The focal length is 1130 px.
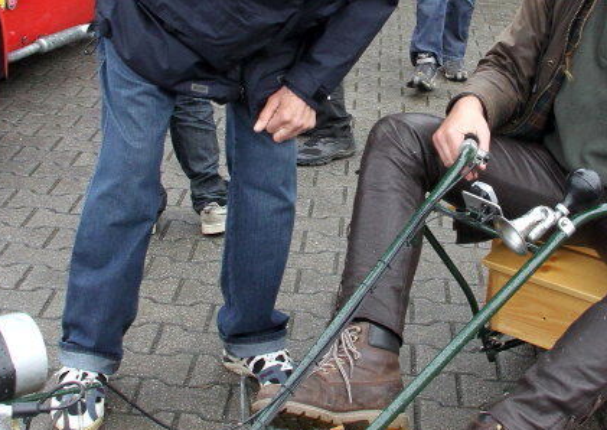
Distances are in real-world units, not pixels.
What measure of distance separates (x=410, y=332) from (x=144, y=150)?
1.28 meters

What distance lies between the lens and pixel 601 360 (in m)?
2.54

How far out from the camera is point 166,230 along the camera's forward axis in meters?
4.37

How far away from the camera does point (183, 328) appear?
366cm

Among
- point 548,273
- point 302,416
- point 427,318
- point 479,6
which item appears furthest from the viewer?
point 479,6

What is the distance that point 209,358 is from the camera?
3497 mm

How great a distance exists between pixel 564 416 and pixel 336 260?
1795 millimetres

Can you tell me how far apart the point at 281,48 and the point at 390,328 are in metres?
0.75

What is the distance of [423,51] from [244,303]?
10.8ft

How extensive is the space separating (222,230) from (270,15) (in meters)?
1.78

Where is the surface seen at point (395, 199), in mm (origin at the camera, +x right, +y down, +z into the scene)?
(234, -39, 2865)

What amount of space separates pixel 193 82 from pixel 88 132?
2.62 meters

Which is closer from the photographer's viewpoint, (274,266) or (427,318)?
(274,266)

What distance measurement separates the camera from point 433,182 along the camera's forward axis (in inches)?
119

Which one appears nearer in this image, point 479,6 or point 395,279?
point 395,279

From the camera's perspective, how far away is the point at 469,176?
9.58 feet

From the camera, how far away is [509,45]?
10.5 feet

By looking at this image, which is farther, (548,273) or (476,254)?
(476,254)

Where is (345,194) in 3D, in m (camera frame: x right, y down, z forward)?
(0.18, -0.09, 4.81)

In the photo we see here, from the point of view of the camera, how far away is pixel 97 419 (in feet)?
9.90

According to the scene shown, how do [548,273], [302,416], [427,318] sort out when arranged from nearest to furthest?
[302,416] < [548,273] < [427,318]

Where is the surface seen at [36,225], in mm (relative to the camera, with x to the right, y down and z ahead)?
(-996, 37, 4316)

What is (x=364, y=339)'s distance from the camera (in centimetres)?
264
